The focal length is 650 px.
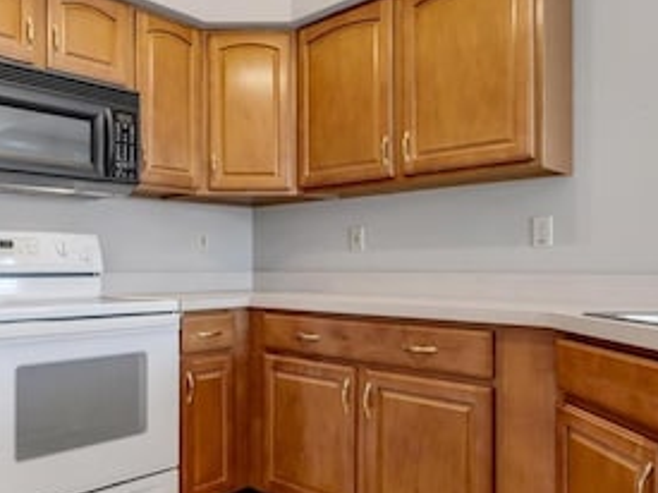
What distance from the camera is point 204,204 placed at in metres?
3.27

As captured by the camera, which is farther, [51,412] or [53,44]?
[53,44]

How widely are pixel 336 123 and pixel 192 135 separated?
2.10 ft

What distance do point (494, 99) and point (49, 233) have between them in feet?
5.81

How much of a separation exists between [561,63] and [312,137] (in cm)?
103

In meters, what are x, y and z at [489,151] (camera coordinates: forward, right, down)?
(2.35, 0.53, -0.32)

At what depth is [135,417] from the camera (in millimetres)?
2194

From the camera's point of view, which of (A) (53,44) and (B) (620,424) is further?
(A) (53,44)

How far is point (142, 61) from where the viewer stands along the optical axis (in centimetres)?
269

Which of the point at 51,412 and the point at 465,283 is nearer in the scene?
the point at 51,412

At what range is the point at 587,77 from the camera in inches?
96.0

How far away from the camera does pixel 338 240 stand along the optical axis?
3139 millimetres

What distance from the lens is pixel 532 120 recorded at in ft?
7.41

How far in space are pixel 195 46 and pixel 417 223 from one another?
1273 millimetres

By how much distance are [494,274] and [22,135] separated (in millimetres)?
1843

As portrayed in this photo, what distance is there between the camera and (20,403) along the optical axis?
6.10ft

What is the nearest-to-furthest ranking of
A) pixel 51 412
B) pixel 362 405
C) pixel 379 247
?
pixel 51 412, pixel 362 405, pixel 379 247

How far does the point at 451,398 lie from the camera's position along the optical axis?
2.09 meters

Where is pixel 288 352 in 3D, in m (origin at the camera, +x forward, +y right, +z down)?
(2.54, -0.17, 0.42)

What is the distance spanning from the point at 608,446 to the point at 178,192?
195cm

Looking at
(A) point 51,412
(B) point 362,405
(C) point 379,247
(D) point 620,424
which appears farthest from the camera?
(C) point 379,247

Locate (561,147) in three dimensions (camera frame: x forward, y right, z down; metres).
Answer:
(2.39, 0.78, -0.34)

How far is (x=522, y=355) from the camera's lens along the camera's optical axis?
196 cm
